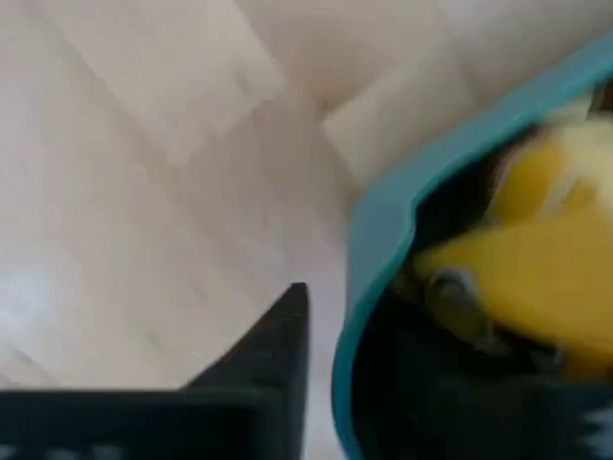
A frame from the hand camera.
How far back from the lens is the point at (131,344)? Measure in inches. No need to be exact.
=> 6 inches
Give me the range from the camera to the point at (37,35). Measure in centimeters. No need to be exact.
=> 12 centimeters
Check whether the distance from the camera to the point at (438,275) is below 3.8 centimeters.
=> no
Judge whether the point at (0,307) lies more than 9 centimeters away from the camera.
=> yes
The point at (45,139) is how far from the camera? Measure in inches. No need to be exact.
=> 5 inches
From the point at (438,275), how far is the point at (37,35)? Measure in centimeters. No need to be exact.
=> 13 centimeters
